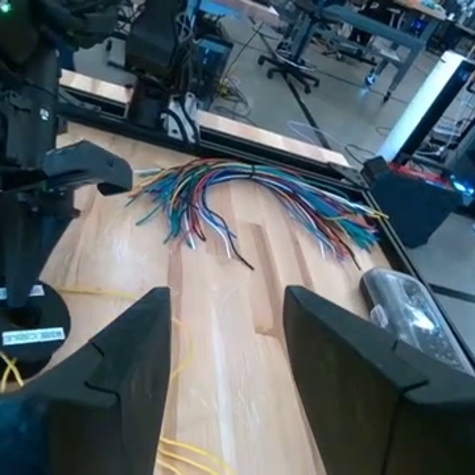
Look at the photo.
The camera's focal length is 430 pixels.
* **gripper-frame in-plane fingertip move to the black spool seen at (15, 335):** left by 12.1 cm, down by 10.2 cm
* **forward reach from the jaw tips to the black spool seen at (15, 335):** 13.8 cm
